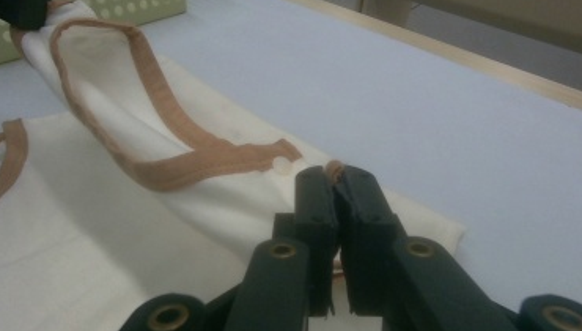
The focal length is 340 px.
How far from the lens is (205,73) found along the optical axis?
334mm

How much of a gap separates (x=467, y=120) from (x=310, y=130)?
14.3cm

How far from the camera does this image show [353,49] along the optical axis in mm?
391

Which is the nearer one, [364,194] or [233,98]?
[364,194]

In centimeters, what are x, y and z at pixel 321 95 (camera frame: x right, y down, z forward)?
(2.8, -6.4, 31.5)

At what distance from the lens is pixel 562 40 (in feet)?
4.28

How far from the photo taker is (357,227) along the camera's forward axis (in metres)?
0.08

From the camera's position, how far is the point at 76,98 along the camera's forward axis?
0.549 feet

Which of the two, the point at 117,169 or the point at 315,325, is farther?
the point at 117,169

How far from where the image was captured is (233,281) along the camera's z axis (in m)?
0.18

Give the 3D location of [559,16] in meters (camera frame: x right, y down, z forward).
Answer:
(1.021, -0.566, 1.271)

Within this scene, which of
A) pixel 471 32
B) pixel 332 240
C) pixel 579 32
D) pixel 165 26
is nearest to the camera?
pixel 332 240

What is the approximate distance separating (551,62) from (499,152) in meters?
2.25

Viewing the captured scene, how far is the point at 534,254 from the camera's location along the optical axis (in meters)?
0.20

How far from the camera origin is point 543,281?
186 mm

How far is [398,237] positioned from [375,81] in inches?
11.38

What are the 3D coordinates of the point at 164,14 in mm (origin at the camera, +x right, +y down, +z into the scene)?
(-154, -183, 424)

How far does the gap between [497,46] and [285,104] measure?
90.03 inches

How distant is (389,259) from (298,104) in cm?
24.3

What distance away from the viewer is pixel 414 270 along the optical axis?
2.43 inches

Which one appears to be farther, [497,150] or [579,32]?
[579,32]

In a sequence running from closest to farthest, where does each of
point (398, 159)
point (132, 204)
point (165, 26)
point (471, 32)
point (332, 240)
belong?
point (332, 240) → point (132, 204) → point (398, 159) → point (165, 26) → point (471, 32)

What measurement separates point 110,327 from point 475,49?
2.32 metres
